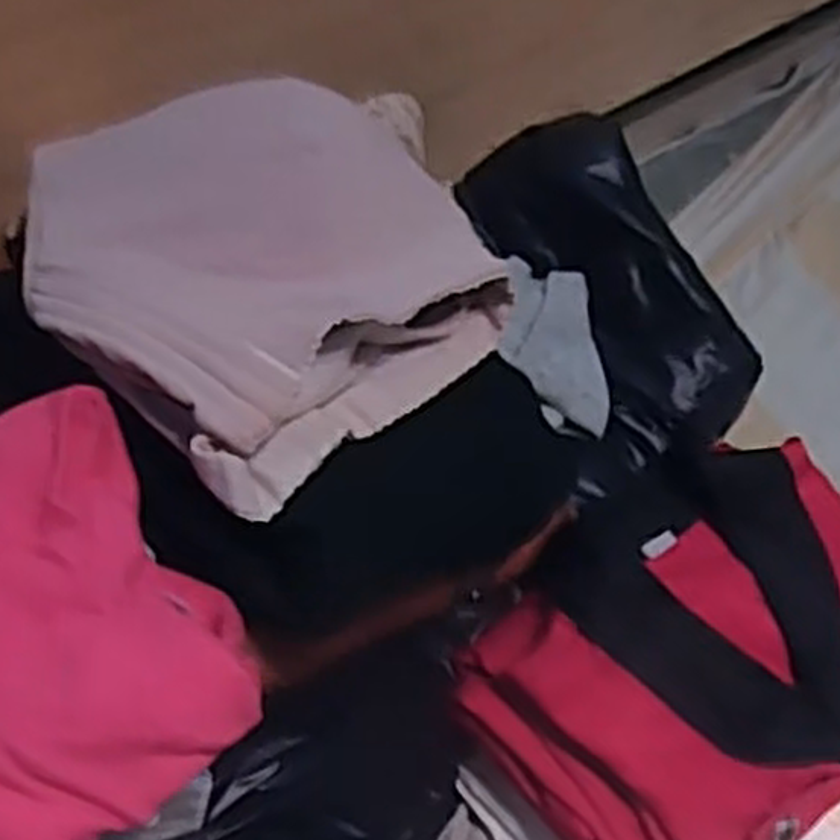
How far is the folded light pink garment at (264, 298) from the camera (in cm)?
43.5
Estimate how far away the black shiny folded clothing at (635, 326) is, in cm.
61.9
